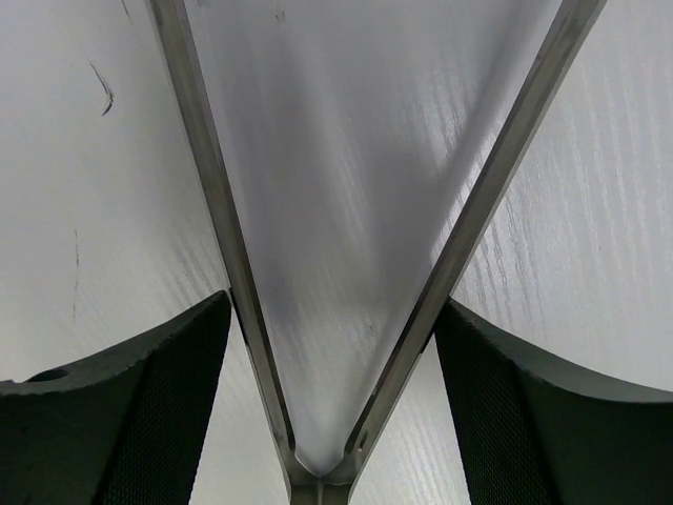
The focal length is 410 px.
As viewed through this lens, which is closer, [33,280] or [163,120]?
[163,120]

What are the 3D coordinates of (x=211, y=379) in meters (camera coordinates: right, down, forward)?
(-0.040, 0.040, 0.129)

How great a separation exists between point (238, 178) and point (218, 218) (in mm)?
16

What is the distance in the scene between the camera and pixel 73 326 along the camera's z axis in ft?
0.52

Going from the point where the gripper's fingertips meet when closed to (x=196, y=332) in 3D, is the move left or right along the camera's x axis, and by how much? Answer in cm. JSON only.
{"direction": "left", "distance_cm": 3.7}

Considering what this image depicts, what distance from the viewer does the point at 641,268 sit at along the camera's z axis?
0.14m

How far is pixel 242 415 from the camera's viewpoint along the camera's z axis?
0.17m

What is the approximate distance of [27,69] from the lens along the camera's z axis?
0.13 metres

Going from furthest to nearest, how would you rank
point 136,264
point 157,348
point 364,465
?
point 364,465, point 136,264, point 157,348

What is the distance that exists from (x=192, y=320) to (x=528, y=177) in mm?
114

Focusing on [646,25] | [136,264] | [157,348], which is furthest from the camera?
[136,264]

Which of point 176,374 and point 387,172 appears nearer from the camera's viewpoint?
point 176,374

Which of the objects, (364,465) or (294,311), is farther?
(364,465)

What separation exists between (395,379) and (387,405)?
1.3cm

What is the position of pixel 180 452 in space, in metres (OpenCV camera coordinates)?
(-0.040, 0.051, 0.104)

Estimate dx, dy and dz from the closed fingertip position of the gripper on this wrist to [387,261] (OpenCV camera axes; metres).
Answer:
(0.020, -0.015, -0.003)

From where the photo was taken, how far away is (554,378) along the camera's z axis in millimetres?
78

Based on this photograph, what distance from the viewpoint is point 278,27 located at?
0.12 metres

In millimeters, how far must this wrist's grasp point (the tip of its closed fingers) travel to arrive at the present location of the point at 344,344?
20

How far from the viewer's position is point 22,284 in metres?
0.15

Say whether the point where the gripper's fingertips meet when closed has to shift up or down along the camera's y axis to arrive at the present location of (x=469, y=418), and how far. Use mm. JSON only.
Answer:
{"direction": "down", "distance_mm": 27}

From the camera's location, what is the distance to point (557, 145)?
0.13 meters

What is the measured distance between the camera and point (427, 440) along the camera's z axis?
174 mm

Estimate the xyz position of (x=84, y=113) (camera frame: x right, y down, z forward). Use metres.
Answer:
(-0.081, -0.044, 0.130)

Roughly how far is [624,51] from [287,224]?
0.382ft

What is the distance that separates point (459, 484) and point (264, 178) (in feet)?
0.52

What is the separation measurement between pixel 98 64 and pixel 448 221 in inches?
4.81
